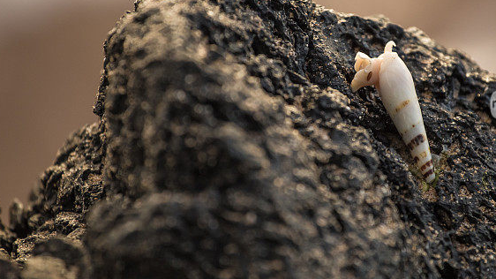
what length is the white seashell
1.3 inches.
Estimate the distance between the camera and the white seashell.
5.3 inches.
